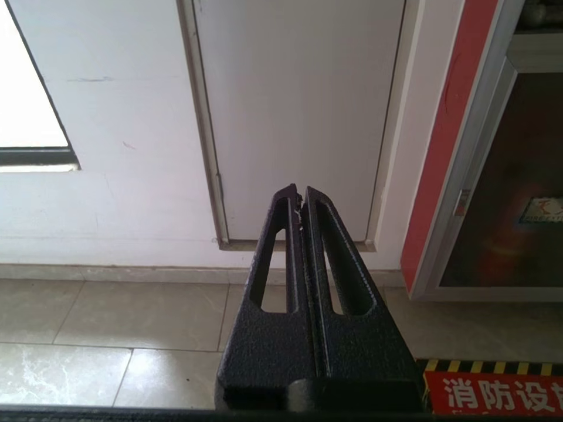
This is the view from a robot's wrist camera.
Q1. Would you say the point at 223,57 lies more than 50 cm from where the camera is?
A1. Yes

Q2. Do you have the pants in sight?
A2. No

Q3. Let me check the distance from the floor tiles at 67,328 to the point at 33,50. [cm]
A3. 96.4 cm or so.

